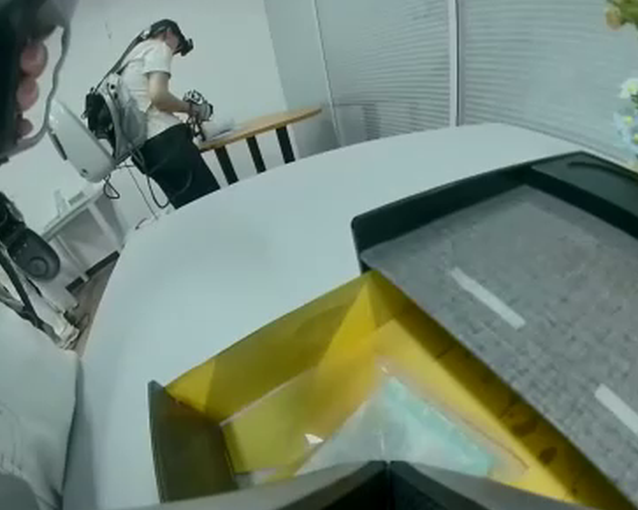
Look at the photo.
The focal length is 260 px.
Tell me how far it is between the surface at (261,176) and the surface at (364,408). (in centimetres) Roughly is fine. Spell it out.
Fifty-two centimetres.
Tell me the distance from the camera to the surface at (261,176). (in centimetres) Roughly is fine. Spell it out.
Fifty-six centimetres.
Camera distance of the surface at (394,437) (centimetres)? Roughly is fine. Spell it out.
Eleven centimetres.
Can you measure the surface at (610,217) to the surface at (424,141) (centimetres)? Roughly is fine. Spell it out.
Fifty-one centimetres.
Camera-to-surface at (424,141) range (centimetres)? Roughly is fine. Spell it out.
Fifty-six centimetres.
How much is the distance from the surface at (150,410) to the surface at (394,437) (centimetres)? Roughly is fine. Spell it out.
Twelve centimetres.
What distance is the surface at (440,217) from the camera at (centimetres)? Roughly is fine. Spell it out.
Fifteen centimetres.
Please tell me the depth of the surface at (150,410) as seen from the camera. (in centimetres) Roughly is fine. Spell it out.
Ten centimetres.
